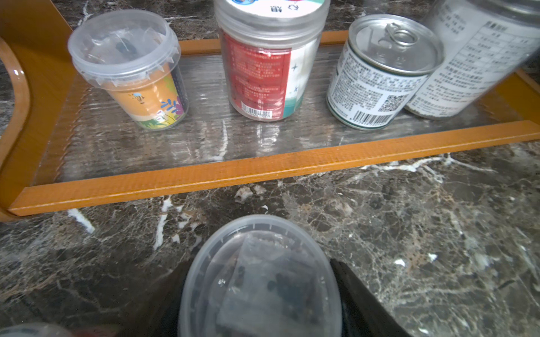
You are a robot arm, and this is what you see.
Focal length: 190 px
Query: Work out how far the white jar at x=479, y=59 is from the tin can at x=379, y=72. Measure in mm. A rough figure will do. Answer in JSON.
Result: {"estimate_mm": 79}
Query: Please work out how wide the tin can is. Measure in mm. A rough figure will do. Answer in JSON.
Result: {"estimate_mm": 67}
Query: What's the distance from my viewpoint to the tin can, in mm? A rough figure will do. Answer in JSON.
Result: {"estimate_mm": 144}
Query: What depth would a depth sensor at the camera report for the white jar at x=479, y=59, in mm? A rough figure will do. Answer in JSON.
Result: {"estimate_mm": 145}
